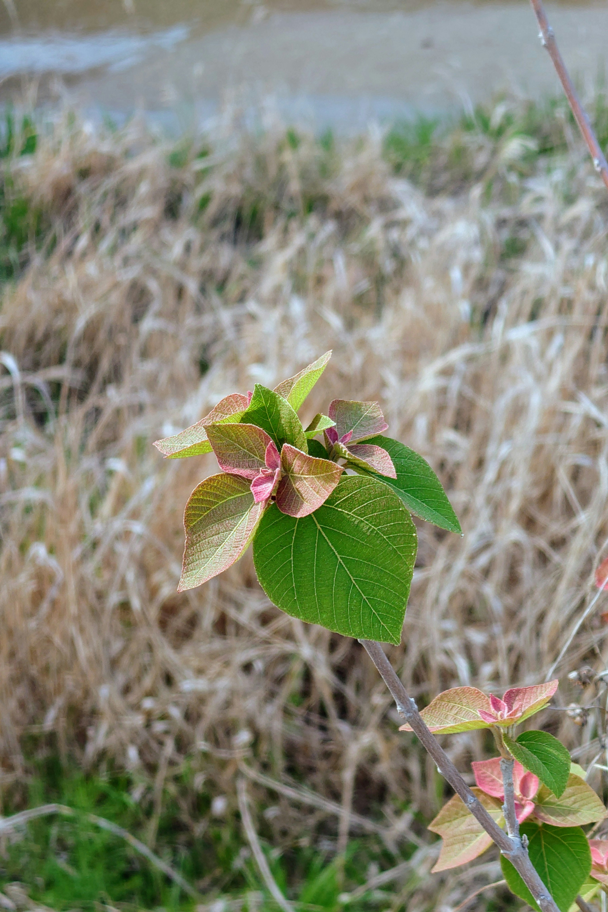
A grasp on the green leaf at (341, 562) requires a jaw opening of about 2.0 inches.
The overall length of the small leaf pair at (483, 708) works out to 2.2 inches.
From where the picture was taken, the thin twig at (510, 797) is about 17.5 inches away.
